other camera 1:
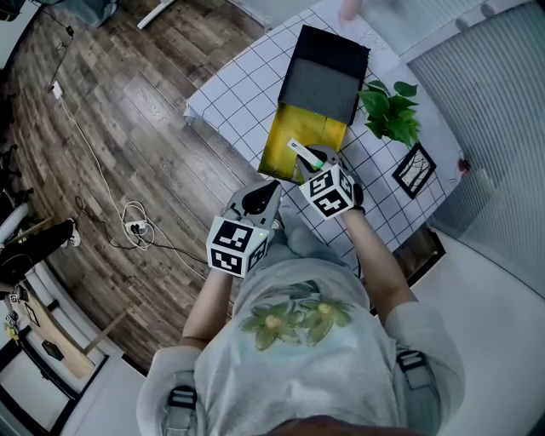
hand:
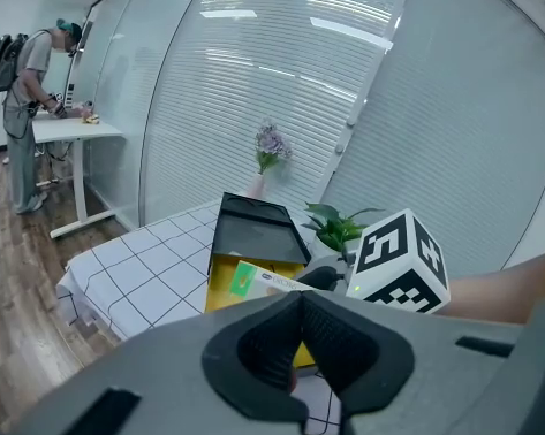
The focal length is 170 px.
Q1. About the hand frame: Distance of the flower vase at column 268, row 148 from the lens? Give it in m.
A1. 0.552 metres.

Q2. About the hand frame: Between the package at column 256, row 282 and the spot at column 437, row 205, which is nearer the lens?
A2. The package at column 256, row 282 is closer to the camera.

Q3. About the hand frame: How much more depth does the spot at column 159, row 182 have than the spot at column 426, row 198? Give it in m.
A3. That's about 0.481 metres.

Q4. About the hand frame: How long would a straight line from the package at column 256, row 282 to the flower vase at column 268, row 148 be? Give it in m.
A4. Just about 0.460 metres.

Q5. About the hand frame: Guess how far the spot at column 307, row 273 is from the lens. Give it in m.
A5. About 0.234 metres from the camera.

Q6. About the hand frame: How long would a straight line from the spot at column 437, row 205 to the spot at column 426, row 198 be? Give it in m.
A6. I get 0.059 metres.

